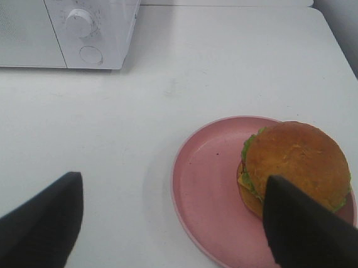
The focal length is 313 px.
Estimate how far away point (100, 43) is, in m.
0.49
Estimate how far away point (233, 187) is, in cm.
38.8
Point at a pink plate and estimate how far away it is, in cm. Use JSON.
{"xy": [205, 182], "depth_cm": 39.3}
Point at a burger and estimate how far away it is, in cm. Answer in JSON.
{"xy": [296, 164], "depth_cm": 29.1}
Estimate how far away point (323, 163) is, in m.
0.29
